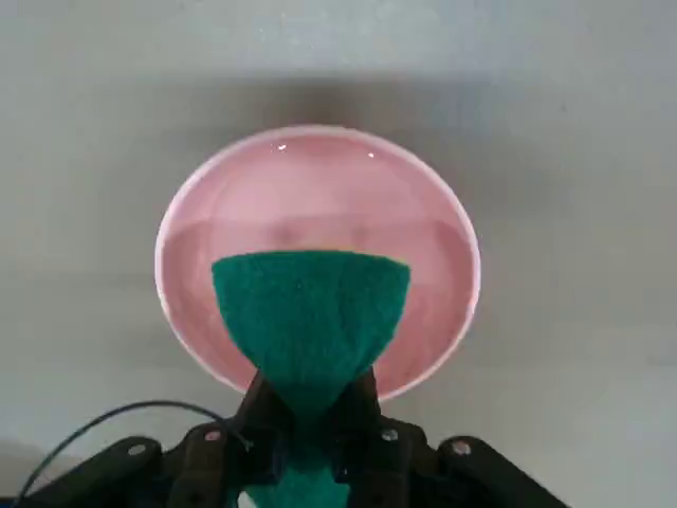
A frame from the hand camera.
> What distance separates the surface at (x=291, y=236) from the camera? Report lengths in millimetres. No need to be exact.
About 205mm.
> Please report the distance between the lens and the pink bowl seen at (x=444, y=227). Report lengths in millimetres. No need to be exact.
About 178mm.
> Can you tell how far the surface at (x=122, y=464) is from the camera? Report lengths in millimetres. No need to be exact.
About 92mm.
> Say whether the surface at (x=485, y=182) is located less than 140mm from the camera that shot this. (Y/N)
N.
